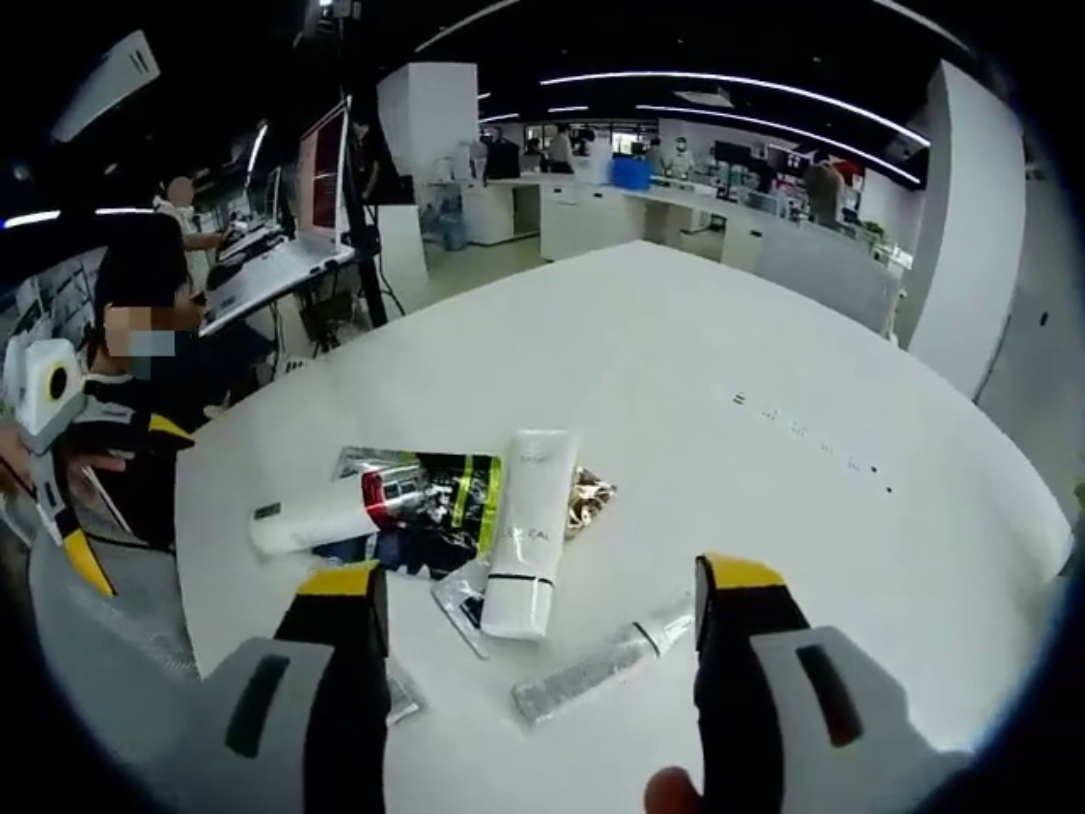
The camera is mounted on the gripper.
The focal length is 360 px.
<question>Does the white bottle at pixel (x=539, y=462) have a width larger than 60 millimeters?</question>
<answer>no</answer>
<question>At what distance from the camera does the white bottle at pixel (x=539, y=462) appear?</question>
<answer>Around 28.6 centimeters.</answer>
